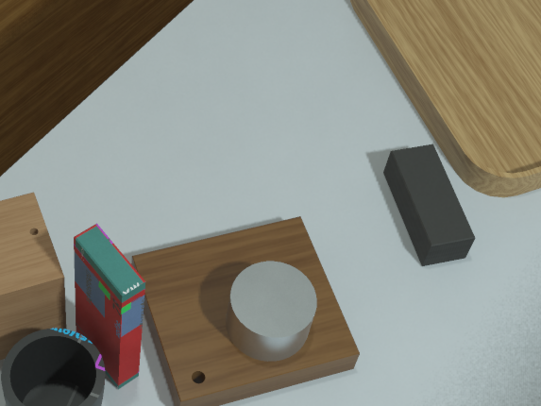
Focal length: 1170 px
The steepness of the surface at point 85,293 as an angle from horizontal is 90 deg.
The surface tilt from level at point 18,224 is 0 deg.
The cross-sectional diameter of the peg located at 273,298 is 5.2 cm.
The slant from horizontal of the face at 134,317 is 90 deg.
